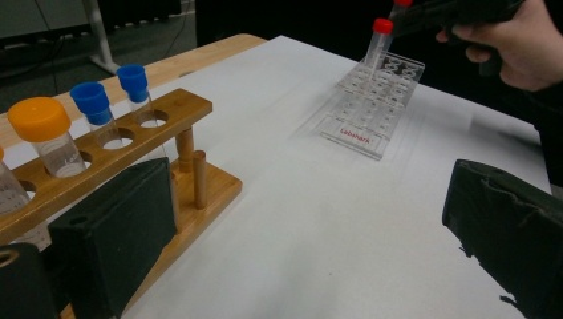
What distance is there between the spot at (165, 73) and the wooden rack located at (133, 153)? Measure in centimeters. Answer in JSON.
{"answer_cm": 33.8}
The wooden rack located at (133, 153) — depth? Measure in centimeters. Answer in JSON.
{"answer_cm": 17.9}
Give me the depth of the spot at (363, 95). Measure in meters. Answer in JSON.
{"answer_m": 0.316}
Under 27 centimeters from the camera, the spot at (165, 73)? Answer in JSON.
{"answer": false}
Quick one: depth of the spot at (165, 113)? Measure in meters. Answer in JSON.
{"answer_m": 0.211}
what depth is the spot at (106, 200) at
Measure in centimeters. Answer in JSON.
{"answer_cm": 6.5}
